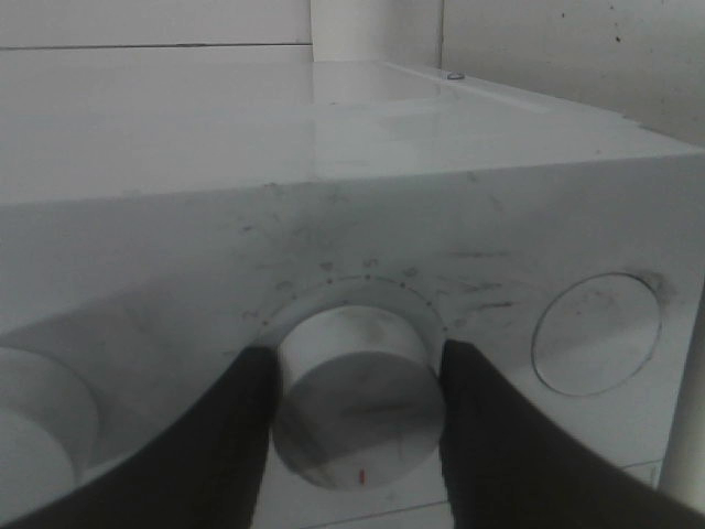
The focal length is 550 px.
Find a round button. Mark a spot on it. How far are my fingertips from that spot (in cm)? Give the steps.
Where the fingertips would meet: at (353, 385), depth ~ 12.0 cm
Round button: at (595, 336), depth ~ 13.9 cm
Forward = object depth - fingertip depth = 13.9 - 12.0 = 1.9 cm
Right of the fingertips ~ 6.1 cm
Down from the fingertips ~ -0.8 cm
Total distance = sqrt(forward**2 + right**2 + down**2) = sqrt(1.9**2 + 6.1**2 + (-0.8)**2) = 6.4 cm
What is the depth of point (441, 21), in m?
0.36
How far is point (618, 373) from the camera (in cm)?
14.4
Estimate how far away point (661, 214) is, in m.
0.13
